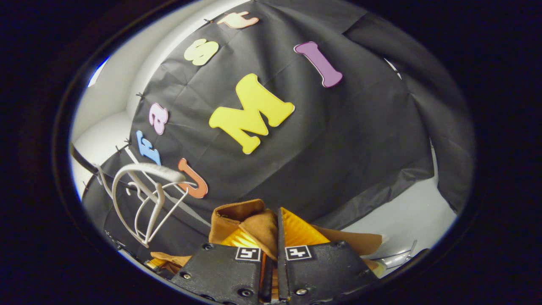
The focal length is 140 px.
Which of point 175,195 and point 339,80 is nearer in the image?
point 339,80

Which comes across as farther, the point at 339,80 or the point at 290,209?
the point at 290,209

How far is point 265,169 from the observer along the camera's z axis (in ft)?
2.312

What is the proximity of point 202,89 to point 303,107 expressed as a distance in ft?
1.786

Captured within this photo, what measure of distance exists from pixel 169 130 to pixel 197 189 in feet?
1.598

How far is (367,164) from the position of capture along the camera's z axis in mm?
664

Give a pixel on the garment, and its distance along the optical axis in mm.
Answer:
[250, 222], 103 mm

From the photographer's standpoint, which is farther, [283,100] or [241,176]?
[241,176]

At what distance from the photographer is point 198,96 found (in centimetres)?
60.0

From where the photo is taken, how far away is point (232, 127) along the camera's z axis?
2.105 ft

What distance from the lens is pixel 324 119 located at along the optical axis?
1.923ft

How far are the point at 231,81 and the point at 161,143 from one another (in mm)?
682

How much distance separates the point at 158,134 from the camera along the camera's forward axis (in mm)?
704

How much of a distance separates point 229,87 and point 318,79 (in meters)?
0.429

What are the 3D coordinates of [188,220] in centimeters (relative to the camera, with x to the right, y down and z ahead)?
(-56.8, 49.8, 69.5)

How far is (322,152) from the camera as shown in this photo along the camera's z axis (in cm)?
65.4

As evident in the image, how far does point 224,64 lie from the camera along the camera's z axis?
52.6 centimetres

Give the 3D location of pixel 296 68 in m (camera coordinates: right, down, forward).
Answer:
(0.111, -0.452, 0.499)
